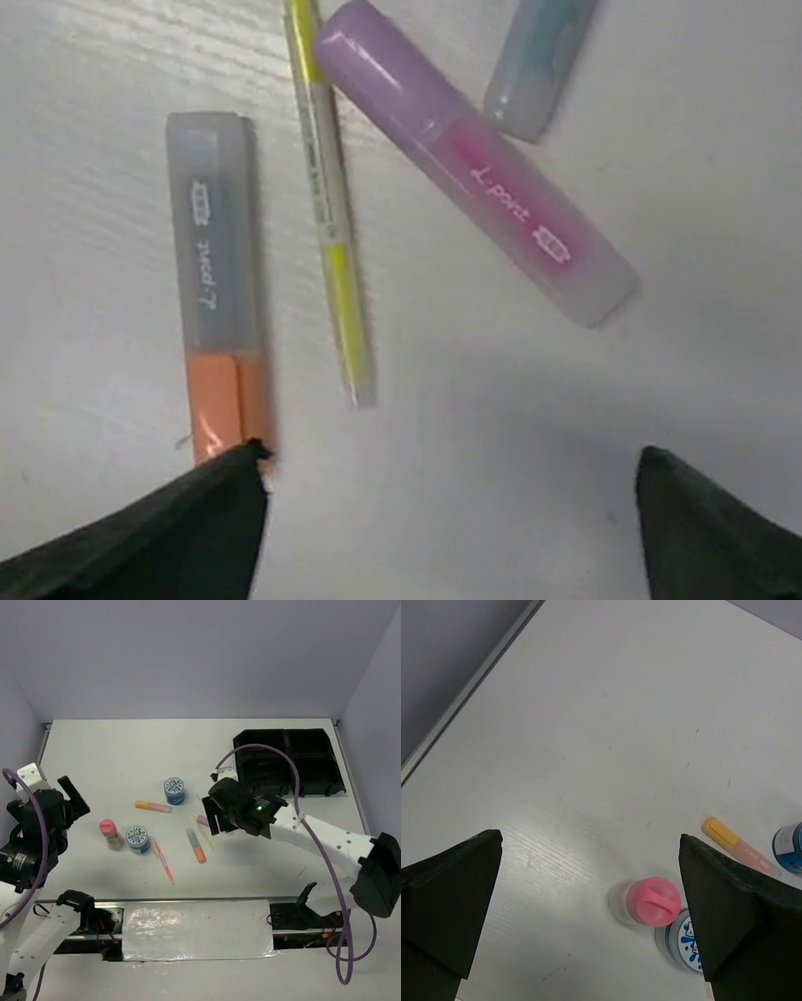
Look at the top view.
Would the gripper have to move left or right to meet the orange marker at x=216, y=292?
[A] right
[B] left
B

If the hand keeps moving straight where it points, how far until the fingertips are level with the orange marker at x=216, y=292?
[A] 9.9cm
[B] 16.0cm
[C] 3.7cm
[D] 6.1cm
A

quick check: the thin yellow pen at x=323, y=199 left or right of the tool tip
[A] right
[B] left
B

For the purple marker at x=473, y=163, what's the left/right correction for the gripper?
0.3cm to the right

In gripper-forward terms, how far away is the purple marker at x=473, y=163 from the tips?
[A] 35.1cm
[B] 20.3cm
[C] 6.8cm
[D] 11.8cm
D

